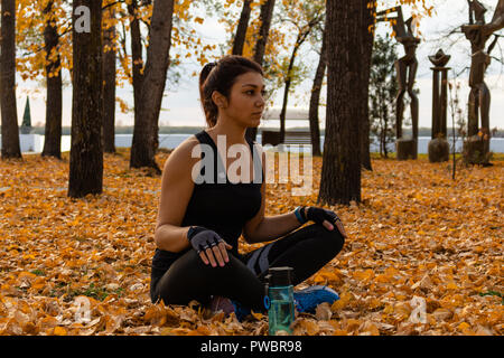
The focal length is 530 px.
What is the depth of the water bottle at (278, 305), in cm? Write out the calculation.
Endpoints: (277, 267), (282, 335)
Real span ≈ 33.3 cm
Apparent span = sqrt((282 - 277)^2 + (335 - 267)^2) = 68 px
Distance from the camera = focal length * real span / apparent span = 530 * 33.3 / 68 = 259.5 cm
